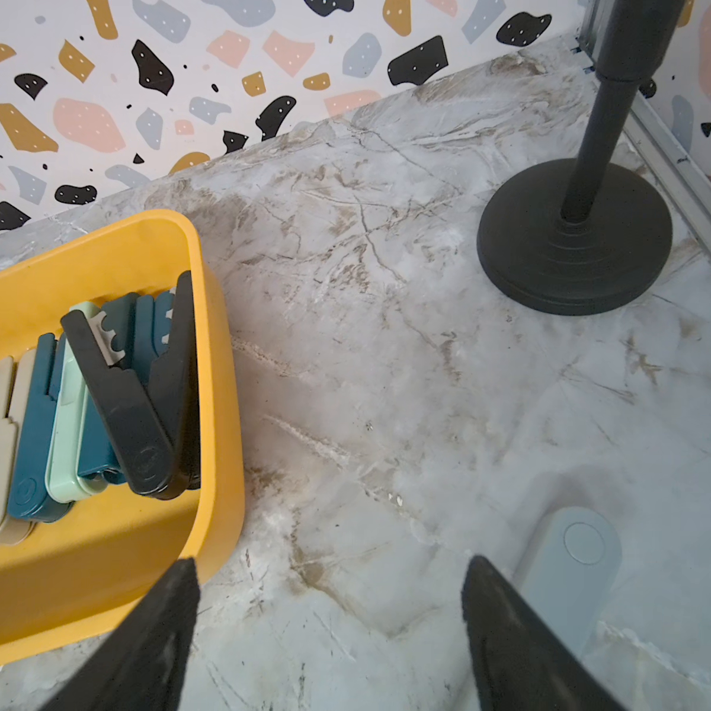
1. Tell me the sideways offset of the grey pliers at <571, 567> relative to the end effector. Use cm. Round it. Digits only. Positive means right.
+11
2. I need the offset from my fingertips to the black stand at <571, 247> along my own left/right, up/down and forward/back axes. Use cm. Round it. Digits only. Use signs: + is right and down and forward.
+15, -3, +19
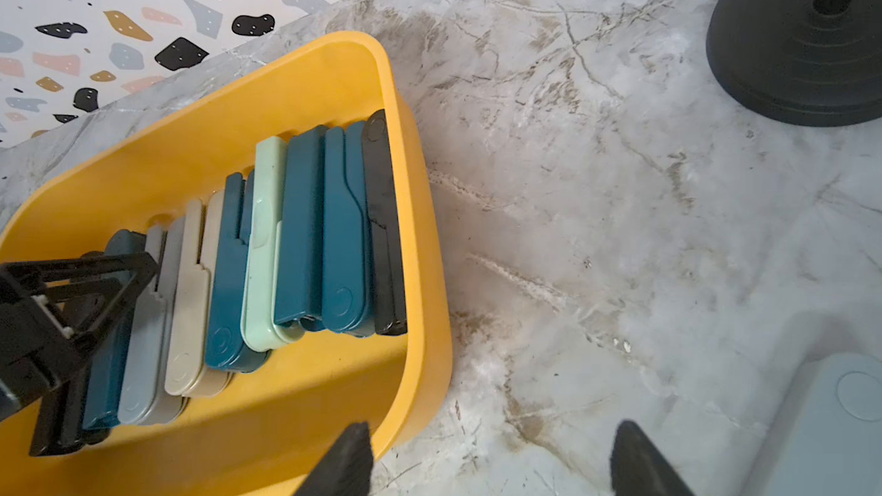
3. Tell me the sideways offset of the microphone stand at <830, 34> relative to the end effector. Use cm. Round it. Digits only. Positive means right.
+18
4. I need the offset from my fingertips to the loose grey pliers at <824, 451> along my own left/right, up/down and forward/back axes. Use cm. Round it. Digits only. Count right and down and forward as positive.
+13, +6, +4
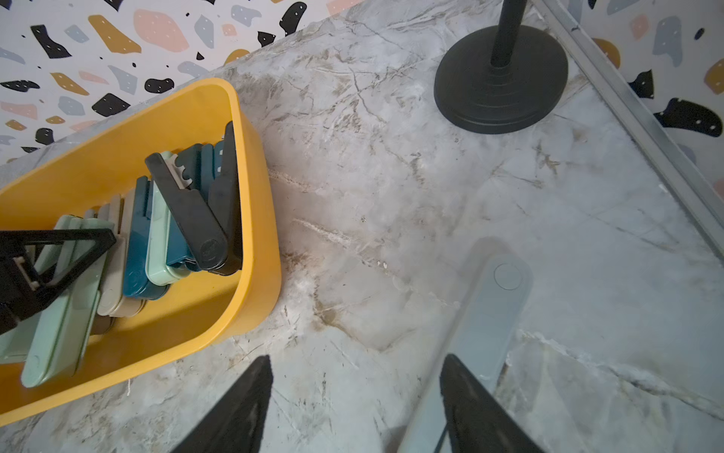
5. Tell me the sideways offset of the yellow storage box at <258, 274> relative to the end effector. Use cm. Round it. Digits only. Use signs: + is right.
-7
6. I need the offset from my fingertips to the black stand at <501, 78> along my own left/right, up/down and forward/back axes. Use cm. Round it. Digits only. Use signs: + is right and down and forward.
+13, -10, +20
